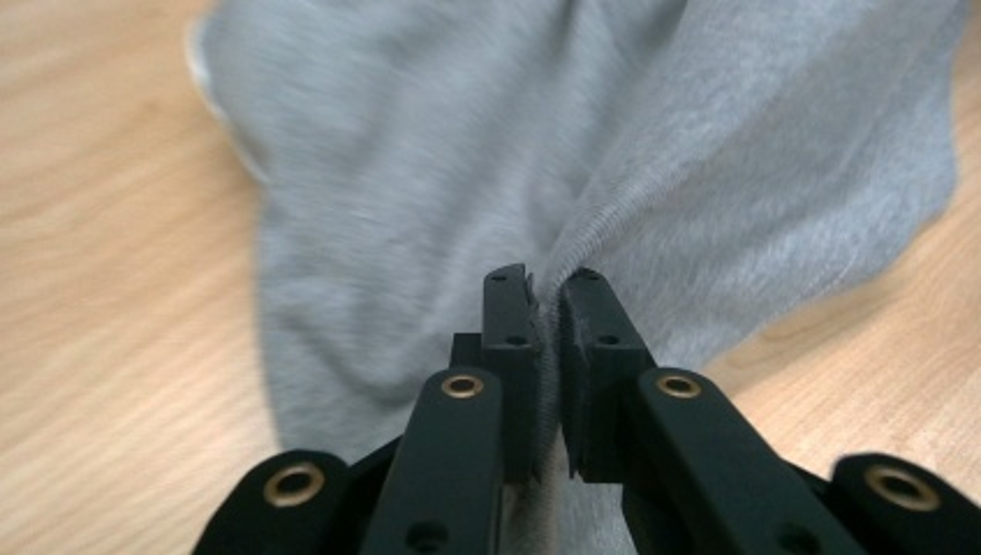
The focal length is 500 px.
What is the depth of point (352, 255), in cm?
16.8
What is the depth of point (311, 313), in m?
0.16
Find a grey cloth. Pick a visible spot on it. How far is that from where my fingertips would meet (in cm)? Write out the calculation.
Where the fingertips would meet: at (533, 311), depth ≈ 11.4 cm
Grey cloth: at (519, 160), depth ≈ 18.5 cm
Ahead = object depth - fingertip depth = 18.5 - 11.4 = 7.1 cm
Right of the fingertips ≈ 0.1 cm
Down from the fingertips ≈ -5.1 cm
Total distance = sqrt(ahead^2 + right^2 + down^2) = sqrt(7.1^2 + 0.1^2 + (-5.1)^2) = 8.7 cm
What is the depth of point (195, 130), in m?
0.20
